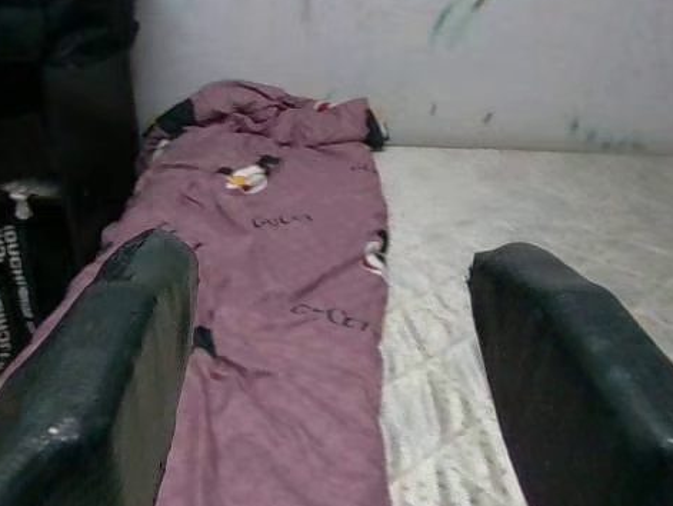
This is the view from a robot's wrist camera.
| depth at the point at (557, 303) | 8 centimeters |
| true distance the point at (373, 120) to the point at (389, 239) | 39 centimeters |
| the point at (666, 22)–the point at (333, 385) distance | 106 centimeters |
